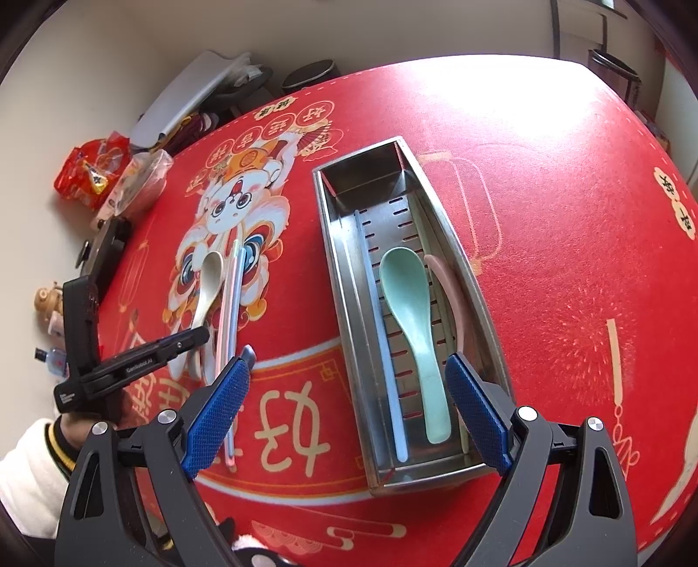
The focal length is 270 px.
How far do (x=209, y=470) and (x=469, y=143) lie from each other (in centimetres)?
46.0

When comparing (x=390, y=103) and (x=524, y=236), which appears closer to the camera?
(x=524, y=236)

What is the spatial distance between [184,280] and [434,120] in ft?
1.31

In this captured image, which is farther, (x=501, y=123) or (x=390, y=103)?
(x=390, y=103)

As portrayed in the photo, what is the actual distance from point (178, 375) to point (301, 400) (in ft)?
0.59

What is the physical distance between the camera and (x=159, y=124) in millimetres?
672

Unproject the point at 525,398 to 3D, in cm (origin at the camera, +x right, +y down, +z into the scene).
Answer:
(13.0, 7.8, 15.0)

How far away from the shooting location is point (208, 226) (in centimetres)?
36.0

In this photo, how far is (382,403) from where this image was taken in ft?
0.60

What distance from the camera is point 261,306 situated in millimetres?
263

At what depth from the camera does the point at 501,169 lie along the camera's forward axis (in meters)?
0.22

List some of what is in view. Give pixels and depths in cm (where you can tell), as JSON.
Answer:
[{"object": "pink spoon", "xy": [451, 292], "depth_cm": 17.5}, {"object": "white sleeve", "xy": [26, 470]}, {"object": "blue chopstick", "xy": [381, 331], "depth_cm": 20.5}, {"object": "green spoon", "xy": [410, 314], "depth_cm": 19.2}, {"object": "plastic-wrapped dish", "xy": [144, 183], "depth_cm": 43.5}, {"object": "steel tray", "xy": [344, 279], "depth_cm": 20.5}]

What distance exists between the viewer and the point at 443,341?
0.19 meters

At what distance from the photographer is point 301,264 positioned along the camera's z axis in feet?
0.87

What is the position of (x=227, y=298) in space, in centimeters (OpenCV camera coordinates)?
(-12.7, 0.9, 27.3)

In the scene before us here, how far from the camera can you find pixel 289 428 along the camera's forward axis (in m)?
0.20

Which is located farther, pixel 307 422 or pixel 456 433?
pixel 307 422

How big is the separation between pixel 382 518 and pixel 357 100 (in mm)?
526
